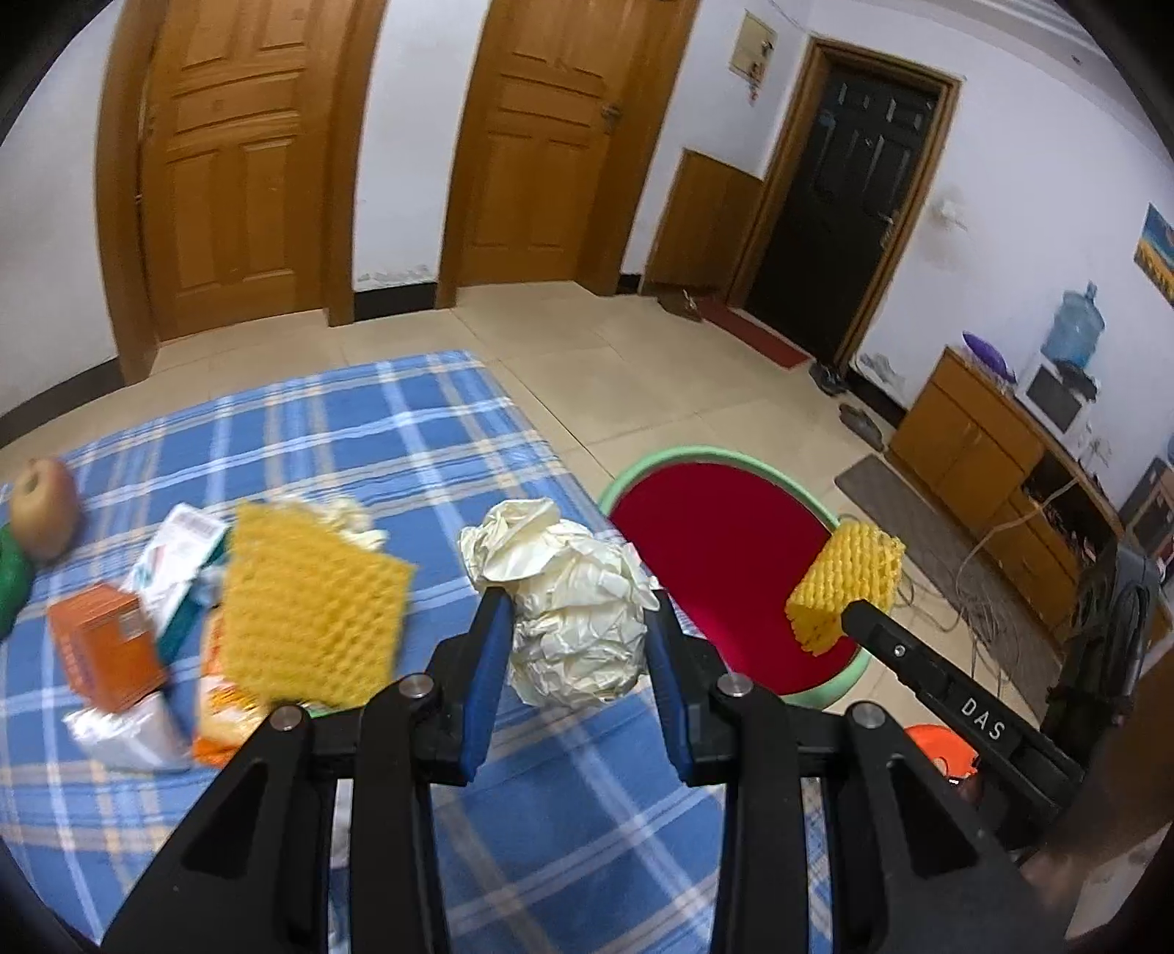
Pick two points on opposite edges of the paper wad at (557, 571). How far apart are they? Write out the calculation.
Real size ≈ 6.0 cm
Endpoints: (529, 498), (609, 702)
Apparent size = √((609 - 529)² + (702 - 498)²) = 219 px
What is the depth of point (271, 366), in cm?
122.4
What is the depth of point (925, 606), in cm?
108.0
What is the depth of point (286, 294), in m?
1.425
